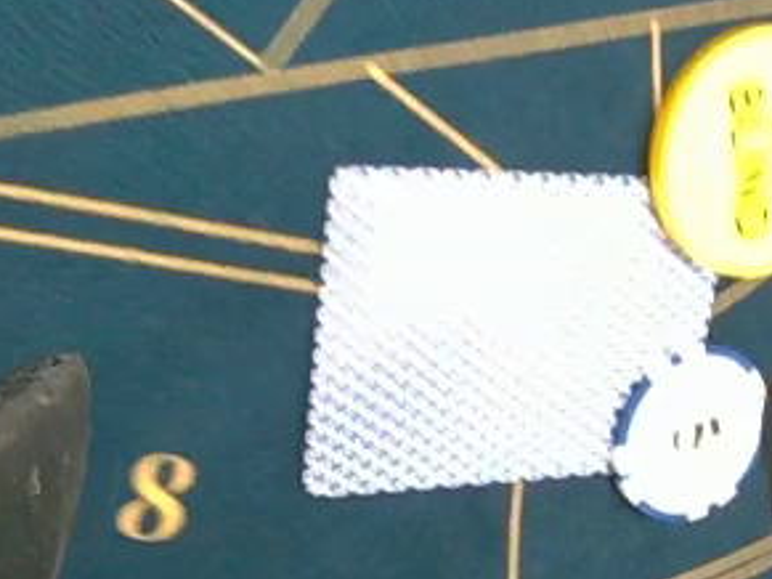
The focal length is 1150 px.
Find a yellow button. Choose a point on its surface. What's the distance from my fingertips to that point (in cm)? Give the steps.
Where the fingertips would meet: pixel (419, 387), depth ~ 14.9 cm
Yellow button: pixel (760, 131), depth ~ 23.3 cm
Ahead = object depth - fingertip depth = 23.3 - 14.9 = 8.4 cm
Right of the fingertips ~ 6.8 cm
Down from the fingertips ~ -4.2 cm
Straight-line distance = sqrt(ahead**2 + right**2 + down**2) = sqrt(8.4**2 + 6.8**2 + (-4.2)**2) = 11.6 cm
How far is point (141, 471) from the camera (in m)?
0.20
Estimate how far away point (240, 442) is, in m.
0.21
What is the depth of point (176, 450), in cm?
20.6
